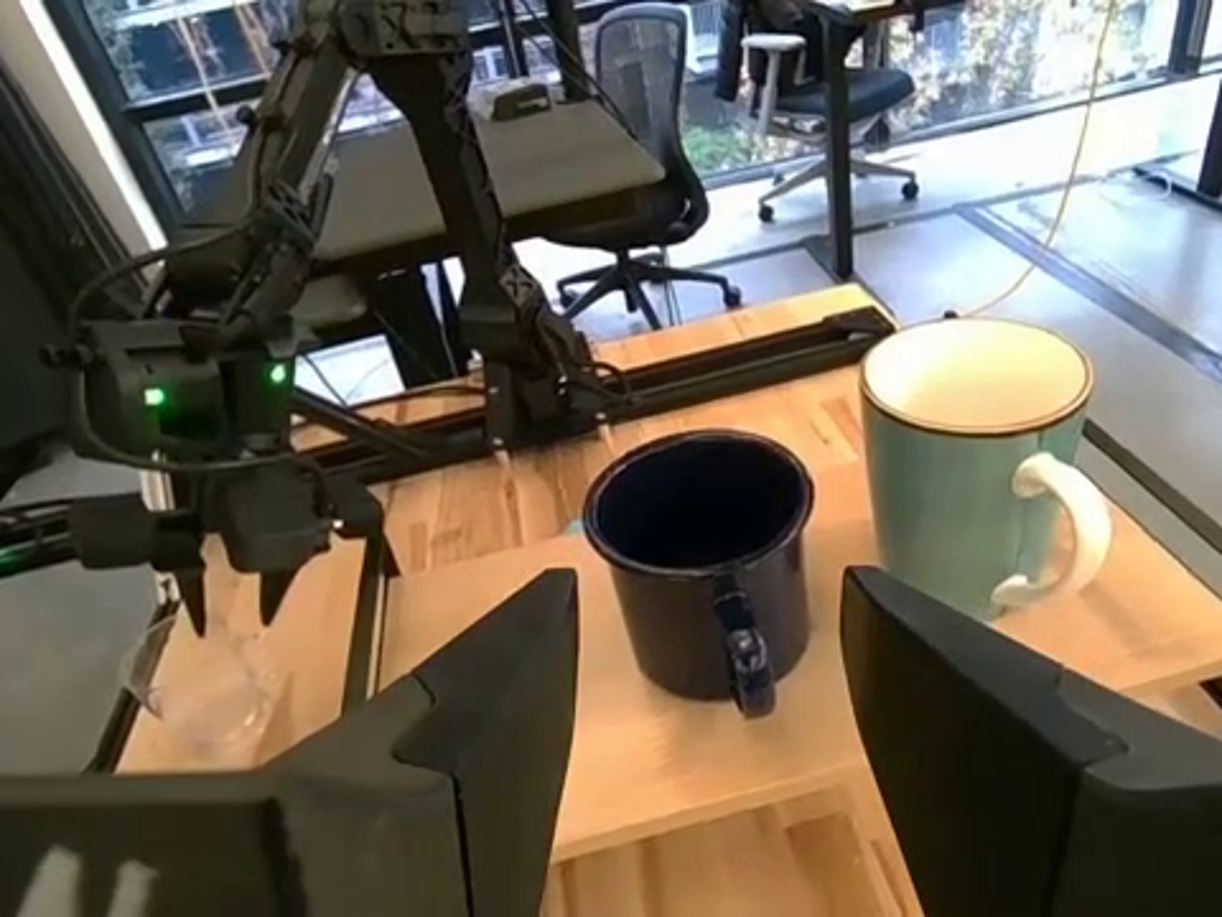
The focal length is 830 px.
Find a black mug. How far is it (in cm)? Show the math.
Position in the image: (703, 497)
Edges: (693, 695), (699, 430)
Size in the image = √((699 − 693)² + (695 − 430)²) = 265 px
Physical size ≈ 12.5 cm
Depth = focal length × physical size / size in the image = 830 × 12.5 / 265 = 39.2 cm
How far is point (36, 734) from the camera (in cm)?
185.7
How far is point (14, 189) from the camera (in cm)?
64.7
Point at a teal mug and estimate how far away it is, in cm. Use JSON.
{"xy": [973, 383], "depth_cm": 34.9}
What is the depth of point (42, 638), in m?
2.139
